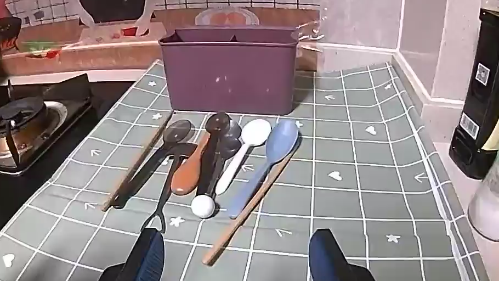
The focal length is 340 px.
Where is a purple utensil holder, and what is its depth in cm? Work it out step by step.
Position in the image: (232, 68)
Edge pixels: (164, 64), (294, 71)
Size in the image = sqrt((294 - 164)**2 + (71 - 64)**2) = 130 px
True size ~ 18.1 cm
Depth = focal length * true size / size in the image = 340 * 18.1 / 130 = 47.3 cm
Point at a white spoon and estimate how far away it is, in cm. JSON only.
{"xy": [257, 130], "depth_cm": 42.0}
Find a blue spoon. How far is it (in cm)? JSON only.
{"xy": [284, 135], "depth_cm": 39.6}
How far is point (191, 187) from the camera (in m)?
0.35
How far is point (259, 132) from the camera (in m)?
0.42
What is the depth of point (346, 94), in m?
0.52
